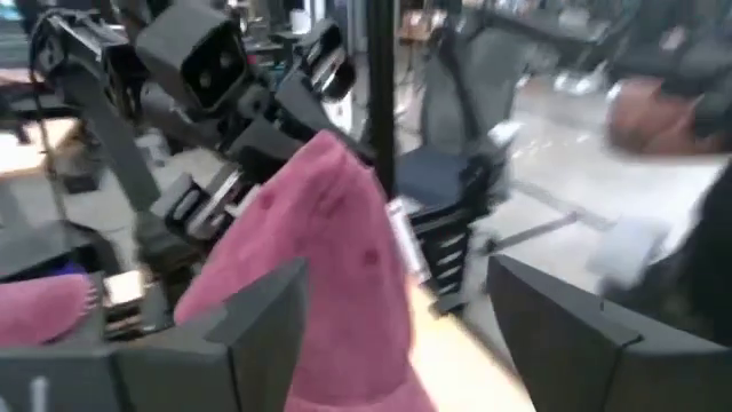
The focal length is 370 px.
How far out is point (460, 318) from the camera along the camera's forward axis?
577 millimetres

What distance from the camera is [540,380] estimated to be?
0.266 ft

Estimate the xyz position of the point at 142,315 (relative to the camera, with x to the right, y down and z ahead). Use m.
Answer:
(-0.348, 0.163, 0.563)

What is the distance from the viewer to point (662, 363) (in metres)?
0.052

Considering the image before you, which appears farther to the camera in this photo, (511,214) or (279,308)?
(511,214)

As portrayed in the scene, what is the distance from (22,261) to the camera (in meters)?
1.000

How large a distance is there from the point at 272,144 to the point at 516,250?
210.3 cm

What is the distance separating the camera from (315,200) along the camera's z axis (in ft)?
0.529

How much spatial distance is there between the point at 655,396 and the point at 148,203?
56.3cm

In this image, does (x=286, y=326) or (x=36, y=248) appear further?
(x=36, y=248)

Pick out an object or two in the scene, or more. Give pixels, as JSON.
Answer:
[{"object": "maroon hat", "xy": [333, 263]}]

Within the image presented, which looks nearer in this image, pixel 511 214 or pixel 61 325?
pixel 61 325

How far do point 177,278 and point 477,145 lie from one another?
0.600 metres

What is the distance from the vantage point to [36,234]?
113.3cm

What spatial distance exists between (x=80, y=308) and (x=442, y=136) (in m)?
1.772

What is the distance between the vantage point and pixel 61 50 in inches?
16.14

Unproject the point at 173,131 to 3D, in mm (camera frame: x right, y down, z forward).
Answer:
(-152, -61, 285)

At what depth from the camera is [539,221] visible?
2.354 m
